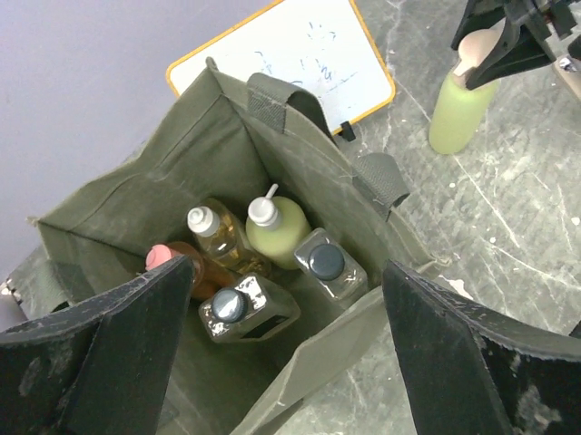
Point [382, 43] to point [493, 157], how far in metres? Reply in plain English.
They're about 0.279 meters apart.
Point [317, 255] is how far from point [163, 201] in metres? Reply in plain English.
approx 0.173 meters
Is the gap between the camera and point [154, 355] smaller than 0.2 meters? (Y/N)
Y
